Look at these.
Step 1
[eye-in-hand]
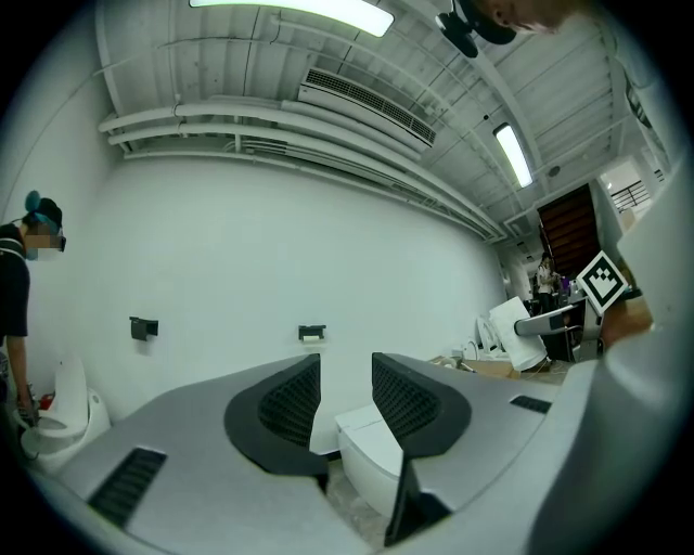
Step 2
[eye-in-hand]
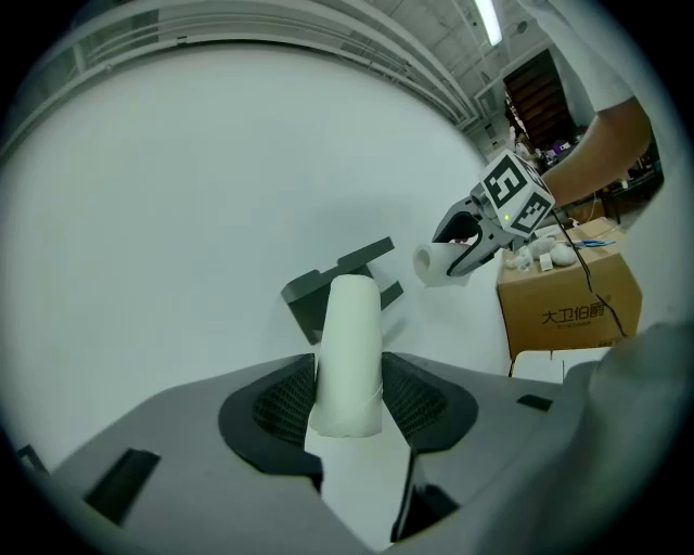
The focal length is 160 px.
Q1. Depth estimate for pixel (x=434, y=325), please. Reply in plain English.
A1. From where the picture was taken, pixel (x=434, y=325) is about 1.3 feet away.

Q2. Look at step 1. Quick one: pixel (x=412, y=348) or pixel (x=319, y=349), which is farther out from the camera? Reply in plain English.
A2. Comparing how far pixel (x=319, y=349) and pixel (x=412, y=348) are from the camera, the farther is pixel (x=412, y=348).

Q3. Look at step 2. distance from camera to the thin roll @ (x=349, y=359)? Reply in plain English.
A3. The camera is separated from the thin roll @ (x=349, y=359) by 0.4 feet.

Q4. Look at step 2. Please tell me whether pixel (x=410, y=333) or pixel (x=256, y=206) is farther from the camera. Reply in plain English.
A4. In terms of distance to the camera, between pixel (x=410, y=333) and pixel (x=256, y=206) the larger belongs to pixel (x=410, y=333).

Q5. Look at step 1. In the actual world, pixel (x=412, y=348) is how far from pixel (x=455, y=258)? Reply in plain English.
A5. A straight line from pixel (x=412, y=348) to pixel (x=455, y=258) would be 5.4 feet long.

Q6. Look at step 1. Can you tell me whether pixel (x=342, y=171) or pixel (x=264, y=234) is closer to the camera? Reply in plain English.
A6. Between pixel (x=264, y=234) and pixel (x=342, y=171), the nearer to the camera turns out to be pixel (x=264, y=234).

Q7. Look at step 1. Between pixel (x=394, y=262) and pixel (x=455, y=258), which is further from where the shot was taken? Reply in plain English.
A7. Between pixel (x=394, y=262) and pixel (x=455, y=258), the one that lies farther from the camera is pixel (x=455, y=258).

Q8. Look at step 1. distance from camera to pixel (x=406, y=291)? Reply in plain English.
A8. Seen from the camera, pixel (x=406, y=291) lies at a depth of 5.4 feet.

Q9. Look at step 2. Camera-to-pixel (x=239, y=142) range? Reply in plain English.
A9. From the lens, pixel (x=239, y=142) is about 0.8 feet away.

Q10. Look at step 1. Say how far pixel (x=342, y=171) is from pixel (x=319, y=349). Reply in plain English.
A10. Measured in 3D, the distance from pixel (x=342, y=171) to pixel (x=319, y=349) is 6.0 feet.

